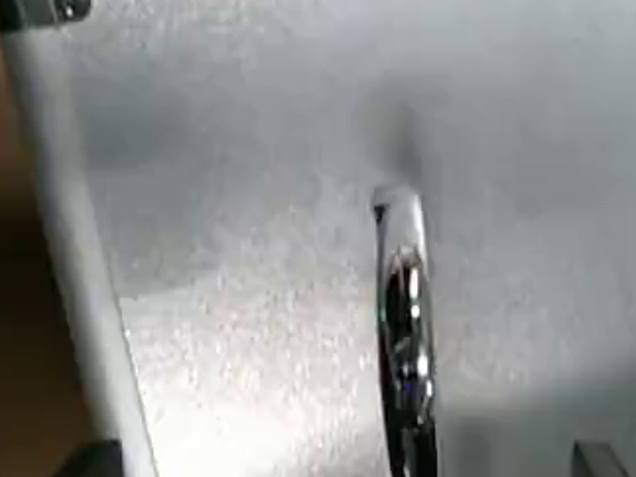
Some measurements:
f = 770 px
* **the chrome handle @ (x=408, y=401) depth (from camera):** 16.2 cm
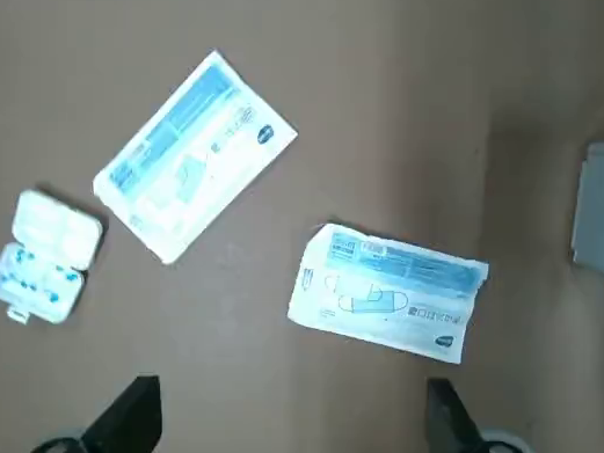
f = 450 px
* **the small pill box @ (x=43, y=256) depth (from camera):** 61.5 cm
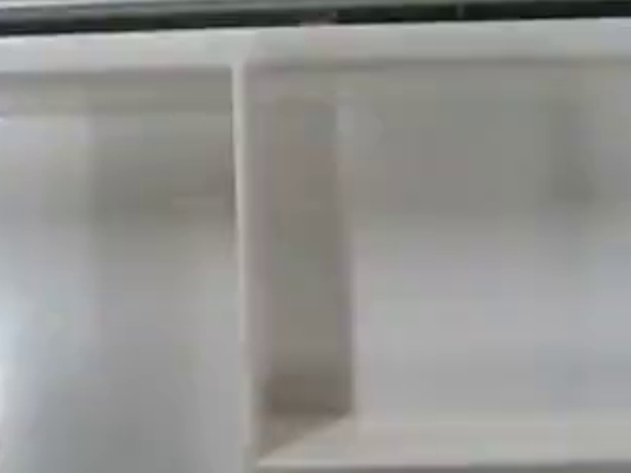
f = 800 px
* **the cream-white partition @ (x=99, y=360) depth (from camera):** 16.3 cm
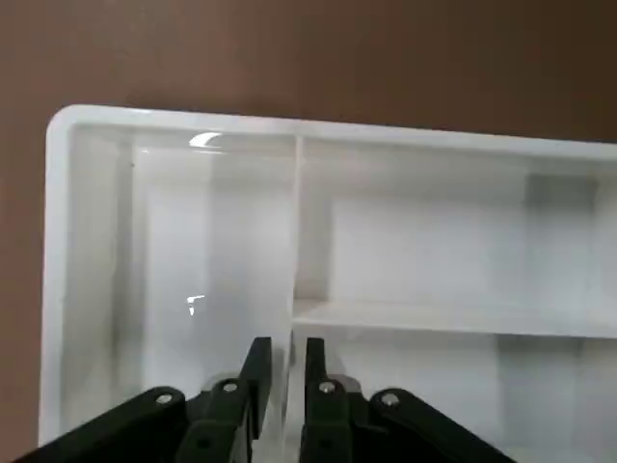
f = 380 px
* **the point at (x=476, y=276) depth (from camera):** 17.1 cm
